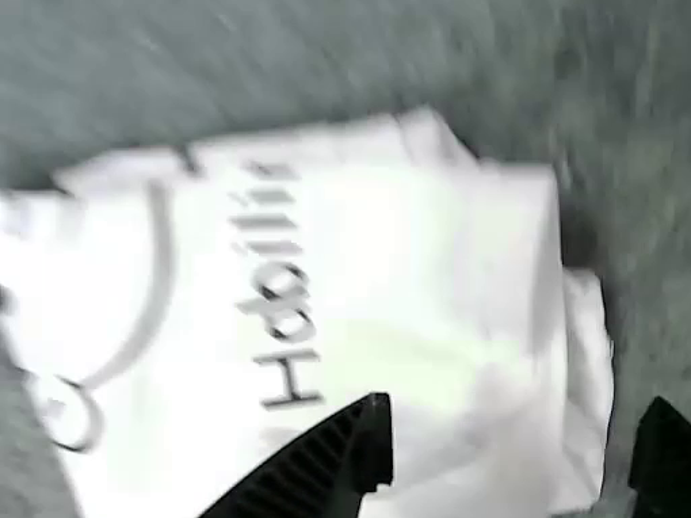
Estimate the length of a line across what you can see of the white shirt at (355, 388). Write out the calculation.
Actual size ≈ 18.6 cm
Opposite edges: (46, 430), (611, 354)
Size in pixels = √((611 - 46)² + (430 - 354)²) = 570 px
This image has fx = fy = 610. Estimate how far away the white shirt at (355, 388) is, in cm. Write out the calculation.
Distance = focal length × actual size / size in pixels = 610 × 18.6 / 570 = 19.9 cm
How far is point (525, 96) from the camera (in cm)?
17.4
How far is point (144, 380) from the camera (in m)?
0.20
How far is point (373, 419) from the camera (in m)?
0.11
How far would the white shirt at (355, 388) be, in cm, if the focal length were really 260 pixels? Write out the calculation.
Distance = focal length × actual size / size in pixels = 260 × 18.6 / 570 = 8.5 cm
